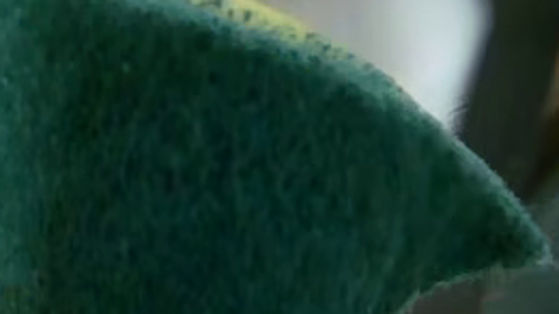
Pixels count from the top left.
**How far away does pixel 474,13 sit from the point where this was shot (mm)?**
250 mm.

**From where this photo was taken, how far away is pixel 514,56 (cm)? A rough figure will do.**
24 cm.

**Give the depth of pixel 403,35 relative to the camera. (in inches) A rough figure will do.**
10 in.

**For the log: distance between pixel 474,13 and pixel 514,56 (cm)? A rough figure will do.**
2 cm.

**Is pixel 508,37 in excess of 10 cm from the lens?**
Yes.

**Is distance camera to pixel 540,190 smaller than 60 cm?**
Yes.

